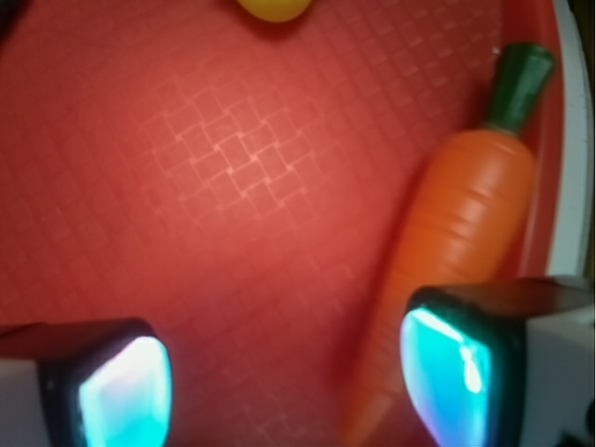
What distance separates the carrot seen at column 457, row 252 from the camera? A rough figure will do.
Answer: 10 centimetres from the camera.
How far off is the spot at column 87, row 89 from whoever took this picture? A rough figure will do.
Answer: The depth is 10 centimetres.
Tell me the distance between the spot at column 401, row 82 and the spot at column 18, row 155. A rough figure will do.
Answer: ~14 centimetres
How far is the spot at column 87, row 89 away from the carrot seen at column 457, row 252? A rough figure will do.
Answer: About 13 centimetres, straight-line.
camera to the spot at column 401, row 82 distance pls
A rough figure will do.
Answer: It's about 11 centimetres away.
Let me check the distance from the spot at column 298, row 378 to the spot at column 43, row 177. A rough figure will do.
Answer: Best guess: 11 centimetres.
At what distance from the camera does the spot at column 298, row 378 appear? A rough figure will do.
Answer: Its depth is about 10 centimetres.
